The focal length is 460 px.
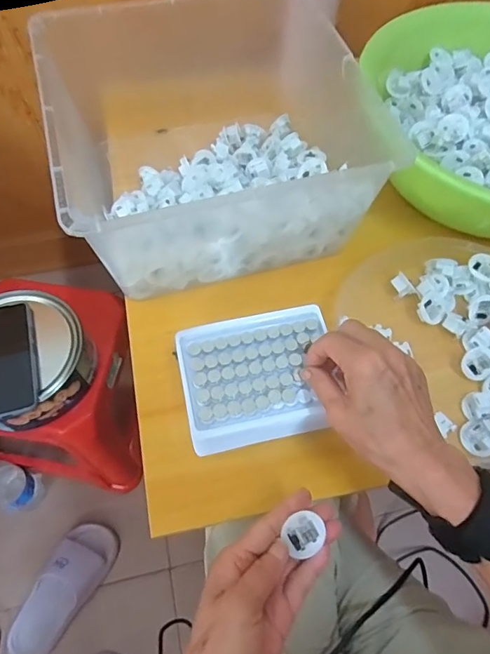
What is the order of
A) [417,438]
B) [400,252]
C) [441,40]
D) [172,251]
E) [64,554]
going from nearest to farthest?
[417,438] → [172,251] → [400,252] → [441,40] → [64,554]

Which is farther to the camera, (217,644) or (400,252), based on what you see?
(400,252)

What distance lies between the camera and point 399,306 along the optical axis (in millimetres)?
488

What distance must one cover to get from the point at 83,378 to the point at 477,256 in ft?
1.71

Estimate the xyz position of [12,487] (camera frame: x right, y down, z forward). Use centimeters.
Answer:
(-41.5, 28.6, 81.3)

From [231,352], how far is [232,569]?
0.538 feet

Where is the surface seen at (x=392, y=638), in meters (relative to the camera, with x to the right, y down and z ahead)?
(0.135, 0.285, 0.413)

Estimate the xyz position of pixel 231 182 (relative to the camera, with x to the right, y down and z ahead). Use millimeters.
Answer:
(-15, -161, 516)

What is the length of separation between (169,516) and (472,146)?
484 mm

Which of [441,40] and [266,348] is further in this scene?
[441,40]

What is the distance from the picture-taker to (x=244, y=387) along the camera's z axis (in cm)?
37.2

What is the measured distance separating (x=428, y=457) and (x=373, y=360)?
0.07 meters

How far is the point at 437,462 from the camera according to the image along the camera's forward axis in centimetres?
29.1

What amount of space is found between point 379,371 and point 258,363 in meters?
0.11

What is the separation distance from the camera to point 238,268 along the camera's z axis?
479mm

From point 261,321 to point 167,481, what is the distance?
164 mm

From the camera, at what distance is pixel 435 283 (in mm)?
473

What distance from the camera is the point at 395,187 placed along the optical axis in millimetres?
534

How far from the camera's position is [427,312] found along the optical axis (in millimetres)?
464

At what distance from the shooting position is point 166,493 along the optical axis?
39.3 centimetres

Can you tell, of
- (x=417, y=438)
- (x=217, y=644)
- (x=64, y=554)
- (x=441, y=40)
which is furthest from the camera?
(x=64, y=554)

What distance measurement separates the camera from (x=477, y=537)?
0.27 m

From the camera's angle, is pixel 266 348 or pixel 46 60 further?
pixel 46 60
